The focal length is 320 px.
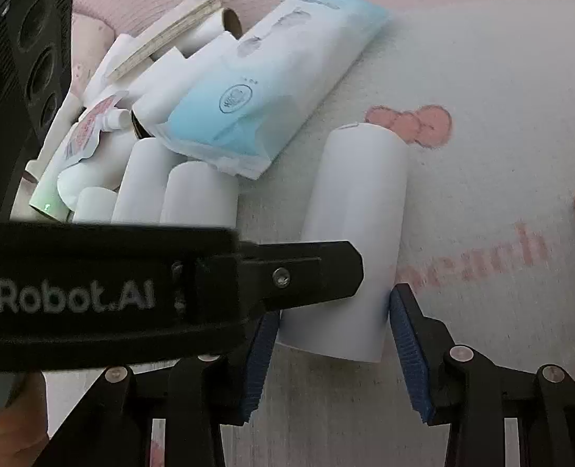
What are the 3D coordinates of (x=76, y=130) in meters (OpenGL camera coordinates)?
(-0.184, 0.082, -0.224)

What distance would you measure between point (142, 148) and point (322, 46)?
132 mm

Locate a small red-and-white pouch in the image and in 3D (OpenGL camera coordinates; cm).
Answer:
(87, 130), at (-16.2, 7.6, -21.2)

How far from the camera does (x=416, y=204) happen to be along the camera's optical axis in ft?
0.49

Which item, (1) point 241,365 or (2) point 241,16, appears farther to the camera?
(2) point 241,16

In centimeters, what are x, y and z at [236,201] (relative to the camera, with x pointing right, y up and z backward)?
(-2.9, 1.8, -18.2)

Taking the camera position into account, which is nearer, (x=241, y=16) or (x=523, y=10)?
(x=523, y=10)

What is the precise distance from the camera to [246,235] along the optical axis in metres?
0.18

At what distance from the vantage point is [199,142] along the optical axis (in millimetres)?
170

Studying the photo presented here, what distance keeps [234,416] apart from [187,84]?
0.21 metres

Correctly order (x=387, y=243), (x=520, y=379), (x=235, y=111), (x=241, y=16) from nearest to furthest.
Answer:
(x=520, y=379) → (x=387, y=243) → (x=235, y=111) → (x=241, y=16)

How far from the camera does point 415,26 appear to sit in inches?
7.65

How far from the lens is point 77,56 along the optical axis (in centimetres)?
28.4

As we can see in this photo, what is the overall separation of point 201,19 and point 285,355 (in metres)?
0.27

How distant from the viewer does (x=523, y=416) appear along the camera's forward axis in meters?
0.06

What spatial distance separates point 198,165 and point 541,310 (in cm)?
18.6

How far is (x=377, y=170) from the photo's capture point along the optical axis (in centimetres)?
13.0

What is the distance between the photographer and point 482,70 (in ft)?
0.52
